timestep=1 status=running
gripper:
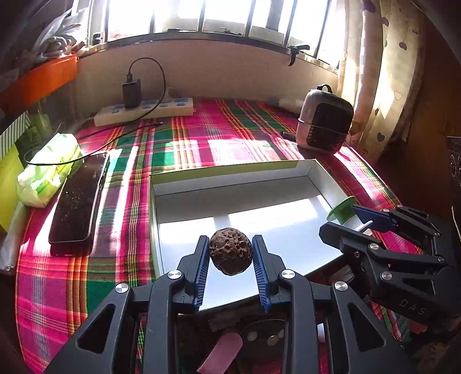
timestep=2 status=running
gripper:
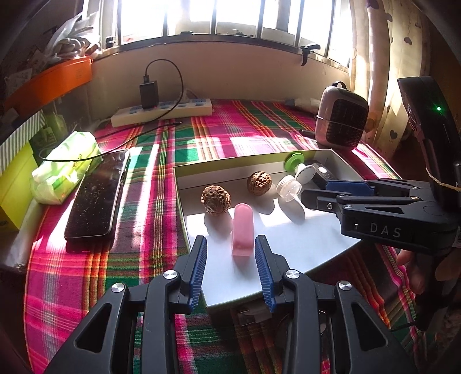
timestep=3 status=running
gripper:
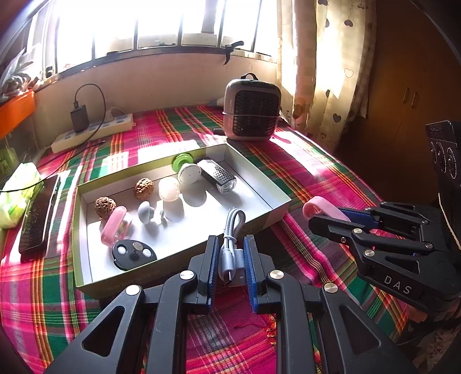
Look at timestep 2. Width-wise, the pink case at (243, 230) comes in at 18 mm.
